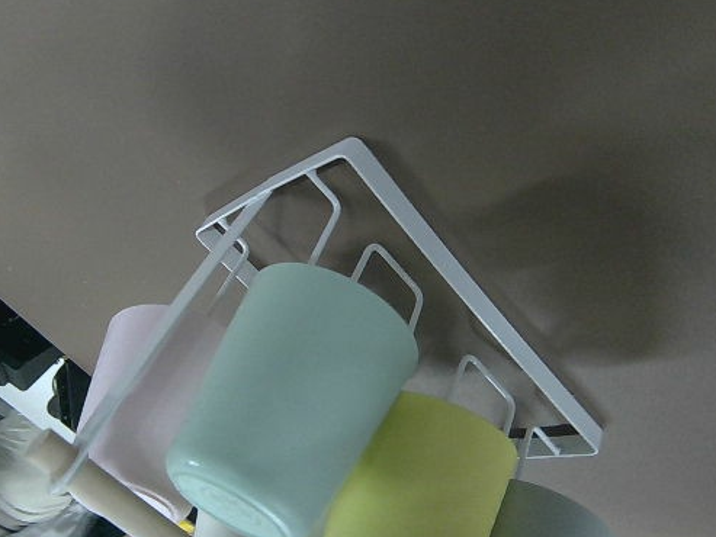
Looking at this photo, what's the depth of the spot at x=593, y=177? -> about 27.4 cm
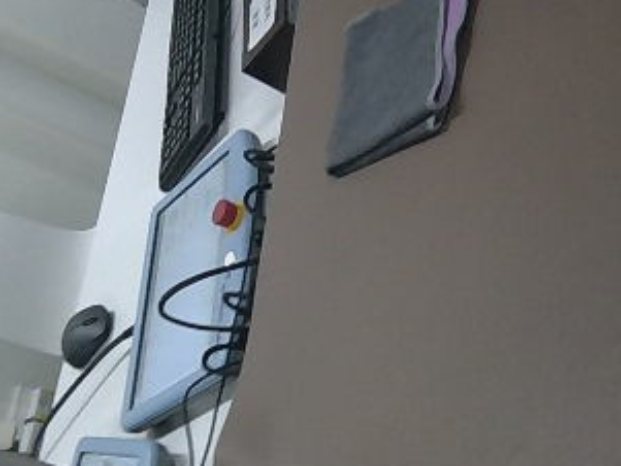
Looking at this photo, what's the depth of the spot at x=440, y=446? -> about 49.9 cm
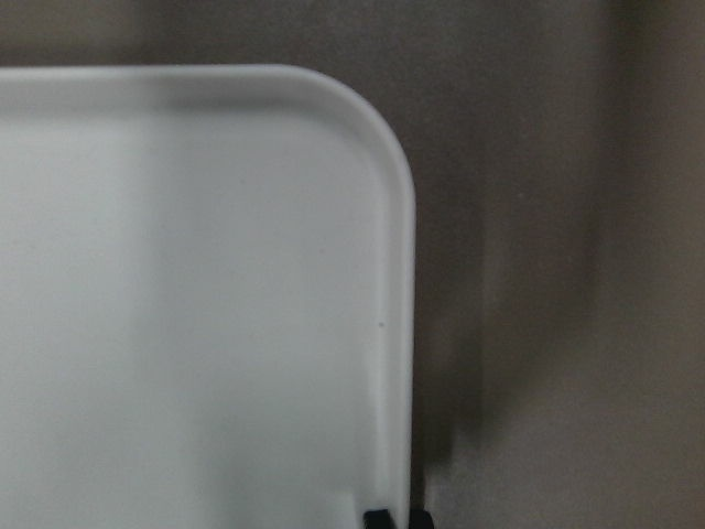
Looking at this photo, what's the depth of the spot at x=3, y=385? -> about 14.2 cm
